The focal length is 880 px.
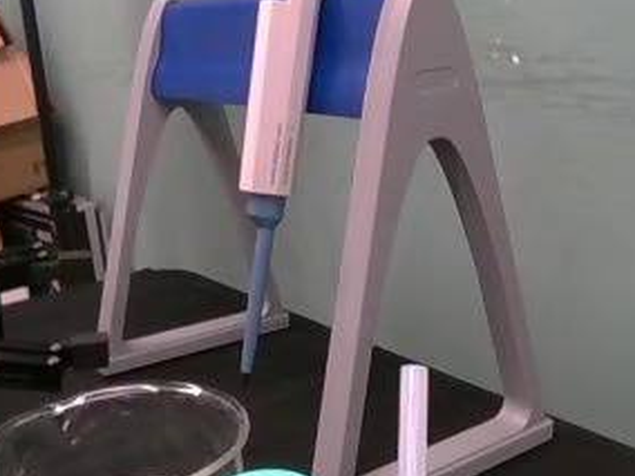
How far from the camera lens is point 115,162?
1.706m

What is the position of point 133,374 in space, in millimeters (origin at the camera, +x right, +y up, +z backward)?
(-138, -102, -661)

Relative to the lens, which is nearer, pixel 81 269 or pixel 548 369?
pixel 81 269

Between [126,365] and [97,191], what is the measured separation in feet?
3.972

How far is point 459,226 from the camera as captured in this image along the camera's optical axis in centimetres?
94.6

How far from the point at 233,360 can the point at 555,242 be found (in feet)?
1.177

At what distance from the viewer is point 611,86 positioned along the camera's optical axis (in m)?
0.765

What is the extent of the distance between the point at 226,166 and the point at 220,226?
791mm

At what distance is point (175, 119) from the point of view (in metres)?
1.509

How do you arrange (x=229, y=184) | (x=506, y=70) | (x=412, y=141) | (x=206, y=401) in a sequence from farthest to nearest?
(x=506, y=70) > (x=229, y=184) > (x=412, y=141) > (x=206, y=401)

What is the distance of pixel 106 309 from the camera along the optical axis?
654mm

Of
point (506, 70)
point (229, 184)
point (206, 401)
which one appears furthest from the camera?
point (506, 70)

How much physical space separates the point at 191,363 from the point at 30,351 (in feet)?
0.824

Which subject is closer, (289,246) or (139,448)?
(139,448)

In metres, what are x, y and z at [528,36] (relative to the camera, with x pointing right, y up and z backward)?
(0.199, 0.190, -0.828)

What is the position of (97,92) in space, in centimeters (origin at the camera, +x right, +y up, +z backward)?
(-42.3, 27.9, -170.2)

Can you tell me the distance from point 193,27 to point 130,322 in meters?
0.291

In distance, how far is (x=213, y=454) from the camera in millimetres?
337

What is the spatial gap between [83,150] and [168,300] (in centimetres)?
108.2

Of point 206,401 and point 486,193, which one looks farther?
point 486,193

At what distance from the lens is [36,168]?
184.5 centimetres

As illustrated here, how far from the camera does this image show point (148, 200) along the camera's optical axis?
1656mm

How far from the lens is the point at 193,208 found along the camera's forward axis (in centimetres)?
153.1
